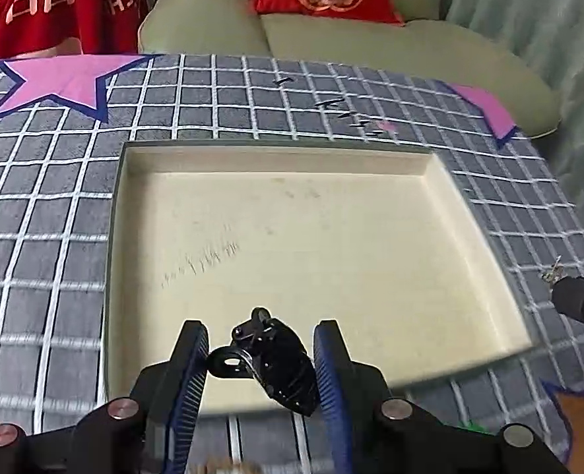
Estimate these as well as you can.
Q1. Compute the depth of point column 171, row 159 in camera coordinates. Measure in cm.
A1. 32.3 cm

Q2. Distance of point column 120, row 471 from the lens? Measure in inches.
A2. 2.3 in

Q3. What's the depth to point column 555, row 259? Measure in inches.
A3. 14.9 in

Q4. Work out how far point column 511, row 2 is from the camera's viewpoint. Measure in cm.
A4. 96.4 cm

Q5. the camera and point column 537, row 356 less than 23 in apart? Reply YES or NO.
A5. YES

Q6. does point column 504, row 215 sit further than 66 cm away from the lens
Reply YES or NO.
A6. NO

